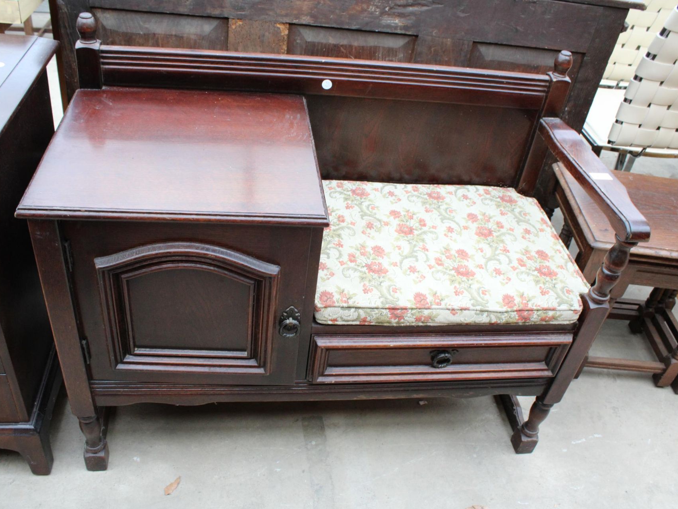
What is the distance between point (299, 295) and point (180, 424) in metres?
0.68

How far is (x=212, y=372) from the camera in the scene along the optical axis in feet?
4.37

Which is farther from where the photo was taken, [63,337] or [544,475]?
[544,475]

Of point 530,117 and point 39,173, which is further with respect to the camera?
point 530,117

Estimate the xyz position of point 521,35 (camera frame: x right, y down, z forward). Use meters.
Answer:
(0.65, -0.78, 2.09)

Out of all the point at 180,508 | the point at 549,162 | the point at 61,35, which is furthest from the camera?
the point at 549,162

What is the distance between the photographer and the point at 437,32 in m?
2.06

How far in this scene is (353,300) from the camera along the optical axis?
4.28 ft

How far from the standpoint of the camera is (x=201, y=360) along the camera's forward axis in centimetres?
133

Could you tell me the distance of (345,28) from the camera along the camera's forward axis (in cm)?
201

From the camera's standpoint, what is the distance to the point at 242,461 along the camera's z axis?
157 cm

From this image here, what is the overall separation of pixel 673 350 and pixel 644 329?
26 centimetres

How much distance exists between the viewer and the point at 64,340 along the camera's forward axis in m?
1.23

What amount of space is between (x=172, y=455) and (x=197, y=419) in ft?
0.42

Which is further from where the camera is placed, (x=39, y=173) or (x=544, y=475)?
(x=544, y=475)

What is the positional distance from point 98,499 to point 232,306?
0.65m

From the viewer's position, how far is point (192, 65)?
1.46 meters

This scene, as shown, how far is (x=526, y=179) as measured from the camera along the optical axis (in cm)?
180

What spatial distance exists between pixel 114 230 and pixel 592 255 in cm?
120

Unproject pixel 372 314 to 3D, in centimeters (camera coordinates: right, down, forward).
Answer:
(8, 13, 131)

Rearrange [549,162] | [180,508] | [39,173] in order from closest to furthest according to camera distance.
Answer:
1. [39,173]
2. [180,508]
3. [549,162]

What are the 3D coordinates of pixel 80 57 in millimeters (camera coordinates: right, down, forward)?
(-615, -469, 1399)

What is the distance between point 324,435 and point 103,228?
35.5 inches
